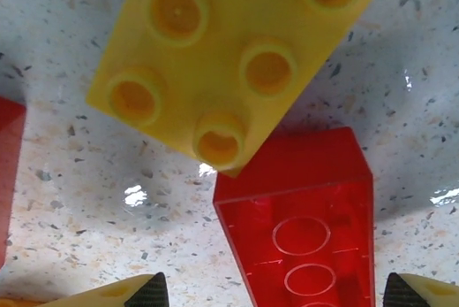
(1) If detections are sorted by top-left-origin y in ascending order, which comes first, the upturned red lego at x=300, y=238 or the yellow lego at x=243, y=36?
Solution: The yellow lego
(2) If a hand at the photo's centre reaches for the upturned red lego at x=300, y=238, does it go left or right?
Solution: Right
